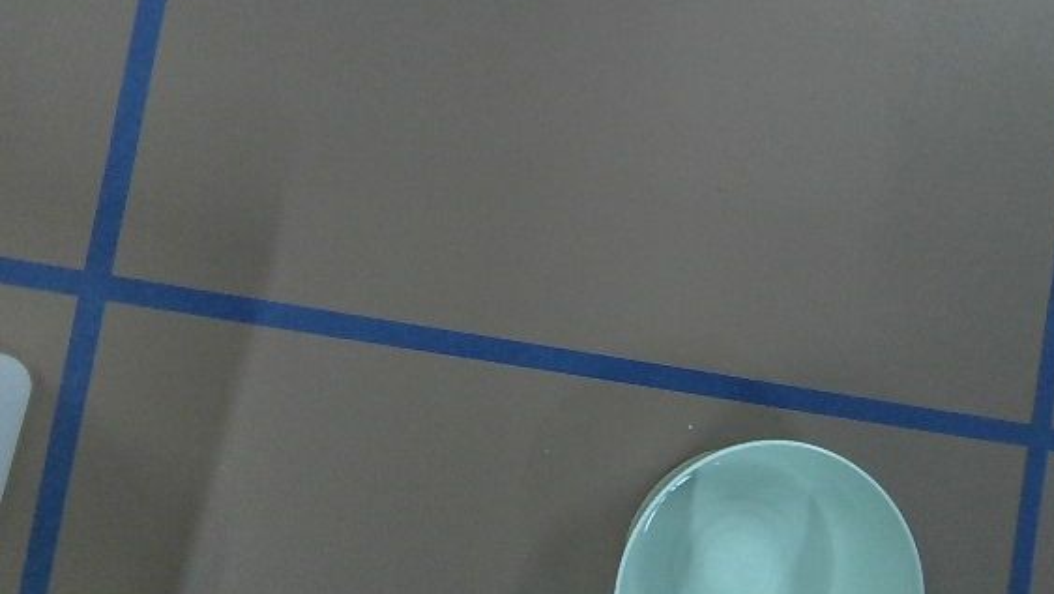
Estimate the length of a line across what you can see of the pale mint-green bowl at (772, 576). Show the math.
Actual size ≈ 11.7 cm
Edge pixels: (620, 564), (920, 564)
Size in pixels = 920 - 620 = 300 px
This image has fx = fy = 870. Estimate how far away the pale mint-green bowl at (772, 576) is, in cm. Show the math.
Depth = focal length * actual size / size in pixels = 870 * 11.7 / 300 = 33.9 cm
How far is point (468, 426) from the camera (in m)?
0.351
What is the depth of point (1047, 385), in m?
0.389
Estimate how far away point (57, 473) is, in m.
0.328
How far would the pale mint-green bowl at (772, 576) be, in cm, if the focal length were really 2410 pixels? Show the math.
Depth = focal length * actual size / size in pixels = 2410 * 11.7 / 300 = 94.0 cm
